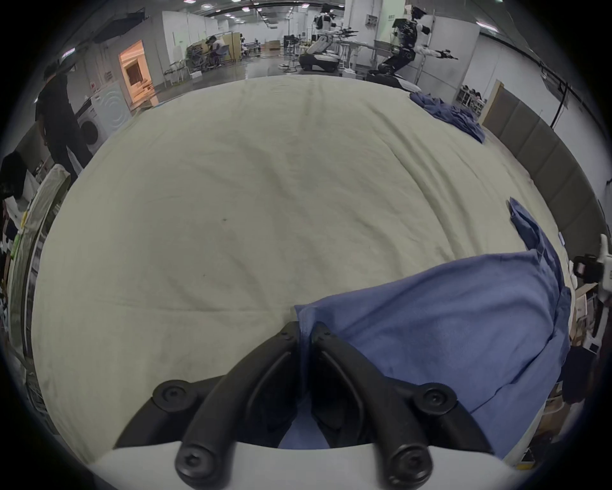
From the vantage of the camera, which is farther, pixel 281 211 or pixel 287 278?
pixel 281 211

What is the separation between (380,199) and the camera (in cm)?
16.4

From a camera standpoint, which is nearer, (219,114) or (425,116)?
(219,114)

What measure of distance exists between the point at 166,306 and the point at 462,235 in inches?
11.37

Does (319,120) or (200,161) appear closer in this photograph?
(200,161)

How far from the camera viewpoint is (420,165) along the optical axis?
20.5cm

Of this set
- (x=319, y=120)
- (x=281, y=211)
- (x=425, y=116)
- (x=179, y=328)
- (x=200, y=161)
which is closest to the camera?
(x=179, y=328)

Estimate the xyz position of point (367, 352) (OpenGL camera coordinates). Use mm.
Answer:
(40, -70, -101)

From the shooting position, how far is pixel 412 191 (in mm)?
175

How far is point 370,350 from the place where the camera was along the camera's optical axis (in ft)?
0.34

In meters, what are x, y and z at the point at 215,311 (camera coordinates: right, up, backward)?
(-0.062, -0.045, -0.109)

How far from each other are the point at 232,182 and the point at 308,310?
0.464 feet

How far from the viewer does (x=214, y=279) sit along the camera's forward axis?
4.72 inches

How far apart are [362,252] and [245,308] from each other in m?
0.10

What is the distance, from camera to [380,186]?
0.17m

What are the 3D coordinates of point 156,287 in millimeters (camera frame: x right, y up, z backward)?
(-122, -34, -112)

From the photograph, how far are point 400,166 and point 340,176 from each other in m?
0.09

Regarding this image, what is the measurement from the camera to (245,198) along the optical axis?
157 mm

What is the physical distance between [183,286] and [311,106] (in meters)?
0.35

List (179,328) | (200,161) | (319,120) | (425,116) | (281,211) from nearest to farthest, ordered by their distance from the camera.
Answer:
(179,328), (281,211), (200,161), (319,120), (425,116)

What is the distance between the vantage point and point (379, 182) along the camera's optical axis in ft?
0.58

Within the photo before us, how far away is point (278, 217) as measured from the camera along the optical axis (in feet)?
0.49

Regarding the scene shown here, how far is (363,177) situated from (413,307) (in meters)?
0.14
